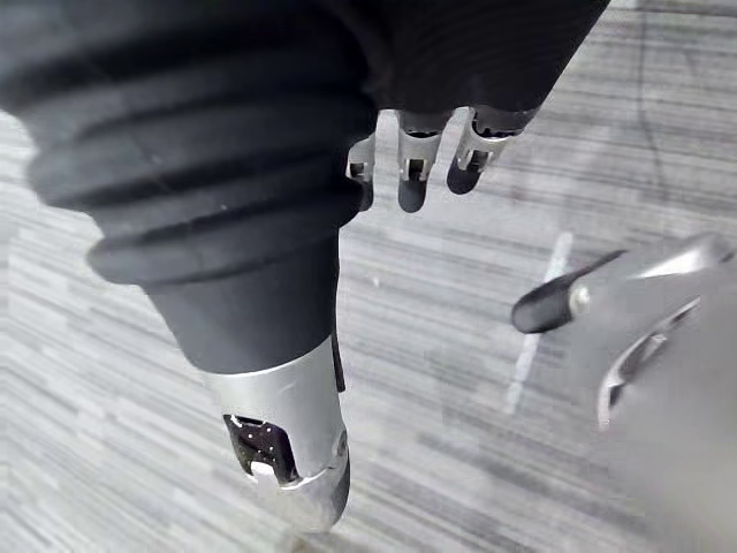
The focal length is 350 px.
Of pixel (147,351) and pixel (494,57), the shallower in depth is pixel (494,57).
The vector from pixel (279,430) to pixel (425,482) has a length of 657 millimeters.
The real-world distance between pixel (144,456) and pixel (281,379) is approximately 1113 millimeters.
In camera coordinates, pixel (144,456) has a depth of 932 millimeters.
